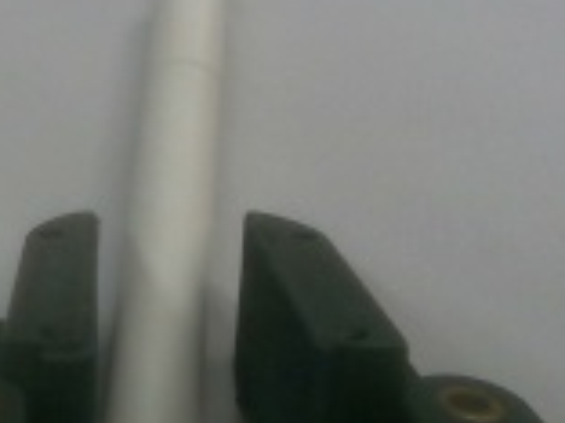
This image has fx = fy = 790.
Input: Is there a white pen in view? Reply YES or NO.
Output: YES
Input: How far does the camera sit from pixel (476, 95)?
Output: ~14.9 centimetres
